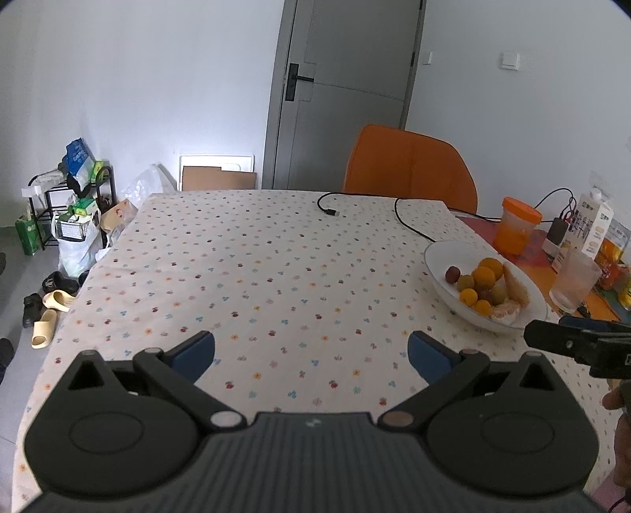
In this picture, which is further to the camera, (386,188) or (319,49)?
(319,49)

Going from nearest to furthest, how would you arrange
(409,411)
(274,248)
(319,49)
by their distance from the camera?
(409,411) < (274,248) < (319,49)

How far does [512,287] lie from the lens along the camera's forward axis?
1.202 ft

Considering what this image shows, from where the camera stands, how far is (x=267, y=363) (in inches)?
10.05

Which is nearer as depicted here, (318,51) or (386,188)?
(386,188)

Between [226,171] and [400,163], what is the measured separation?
1.16 meters

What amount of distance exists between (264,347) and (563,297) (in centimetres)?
52.1

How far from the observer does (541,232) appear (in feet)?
2.49

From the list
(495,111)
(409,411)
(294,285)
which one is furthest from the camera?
(495,111)

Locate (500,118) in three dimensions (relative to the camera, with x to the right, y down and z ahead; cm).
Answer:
(82.6, -63.9, 98.5)

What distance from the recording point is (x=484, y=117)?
107.8 cm

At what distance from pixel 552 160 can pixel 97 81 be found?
7.763 feet

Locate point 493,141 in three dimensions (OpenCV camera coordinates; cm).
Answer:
(80.9, -54.9, 105.3)

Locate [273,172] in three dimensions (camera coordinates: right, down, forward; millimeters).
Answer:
(-253, -576, 1784)

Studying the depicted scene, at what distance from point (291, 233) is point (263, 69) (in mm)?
1467

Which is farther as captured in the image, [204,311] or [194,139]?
[194,139]

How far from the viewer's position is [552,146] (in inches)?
29.48

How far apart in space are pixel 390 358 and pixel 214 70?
5.744ft

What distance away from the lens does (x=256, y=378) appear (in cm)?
24.0

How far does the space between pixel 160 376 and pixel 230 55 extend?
5.945 ft

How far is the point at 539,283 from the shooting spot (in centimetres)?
46.6

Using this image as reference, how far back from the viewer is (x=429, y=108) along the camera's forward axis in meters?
1.49

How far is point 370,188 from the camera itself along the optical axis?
2.689 ft
